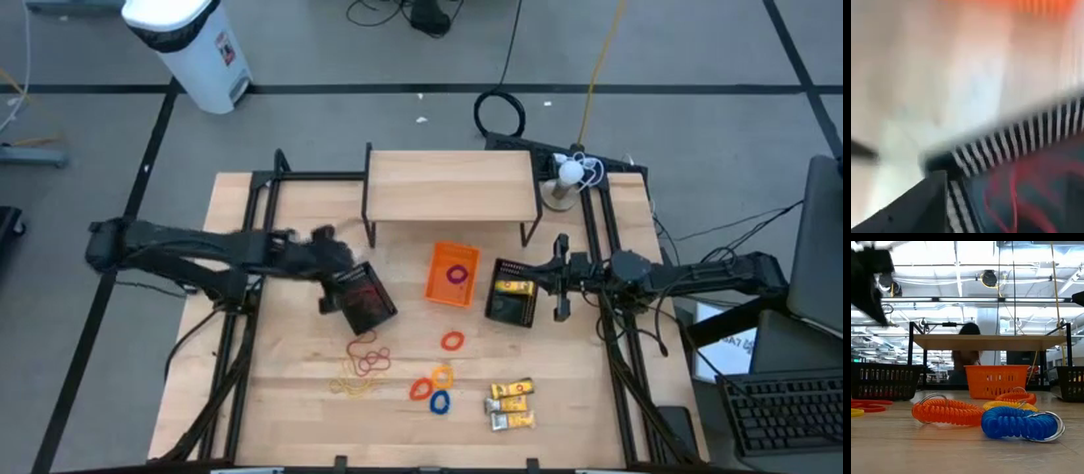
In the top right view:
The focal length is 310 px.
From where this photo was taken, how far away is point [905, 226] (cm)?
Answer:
Around 6.5 centimetres
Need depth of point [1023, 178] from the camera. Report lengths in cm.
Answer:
Around 25.2 centimetres
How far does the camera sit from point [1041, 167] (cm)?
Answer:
Around 25.3 centimetres
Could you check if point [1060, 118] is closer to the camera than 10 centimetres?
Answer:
No
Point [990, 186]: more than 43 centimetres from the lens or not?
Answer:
No
